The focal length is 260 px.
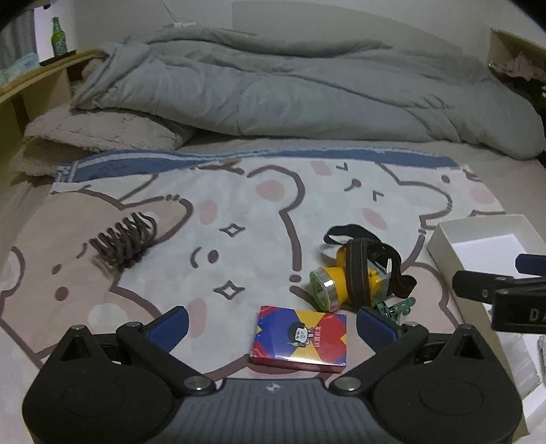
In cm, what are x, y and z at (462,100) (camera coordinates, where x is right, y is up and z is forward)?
(64.6, 51.9, 57.8)

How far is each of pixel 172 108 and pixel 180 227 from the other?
30.9 centimetres

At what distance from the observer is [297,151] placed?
1.637ft

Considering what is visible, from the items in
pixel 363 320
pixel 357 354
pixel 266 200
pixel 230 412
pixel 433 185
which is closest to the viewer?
pixel 230 412

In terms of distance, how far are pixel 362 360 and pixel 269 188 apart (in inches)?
11.35

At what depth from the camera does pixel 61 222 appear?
0.344 m

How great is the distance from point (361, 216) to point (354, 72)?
1.606 feet

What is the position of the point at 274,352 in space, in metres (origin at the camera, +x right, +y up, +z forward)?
(0.001, -0.095, 0.233)

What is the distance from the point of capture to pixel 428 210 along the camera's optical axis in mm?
398

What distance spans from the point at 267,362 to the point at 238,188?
0.279 metres

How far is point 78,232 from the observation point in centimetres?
34.2

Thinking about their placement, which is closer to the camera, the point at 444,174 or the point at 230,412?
the point at 230,412

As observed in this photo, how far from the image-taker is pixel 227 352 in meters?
0.245

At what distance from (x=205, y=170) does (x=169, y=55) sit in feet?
1.412

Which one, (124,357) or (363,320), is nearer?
(124,357)

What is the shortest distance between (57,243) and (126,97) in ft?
1.089

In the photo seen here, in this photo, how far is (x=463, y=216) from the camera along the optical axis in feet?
1.303

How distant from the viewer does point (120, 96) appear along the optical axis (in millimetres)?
400

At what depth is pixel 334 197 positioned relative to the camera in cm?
40.1

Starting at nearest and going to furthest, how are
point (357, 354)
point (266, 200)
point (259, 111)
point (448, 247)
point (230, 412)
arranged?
point (230, 412) → point (357, 354) → point (448, 247) → point (266, 200) → point (259, 111)

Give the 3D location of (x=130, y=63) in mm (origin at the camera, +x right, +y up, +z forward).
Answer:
(-316, 418, 386)

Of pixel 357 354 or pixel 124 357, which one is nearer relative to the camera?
pixel 124 357

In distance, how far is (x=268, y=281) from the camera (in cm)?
30.9
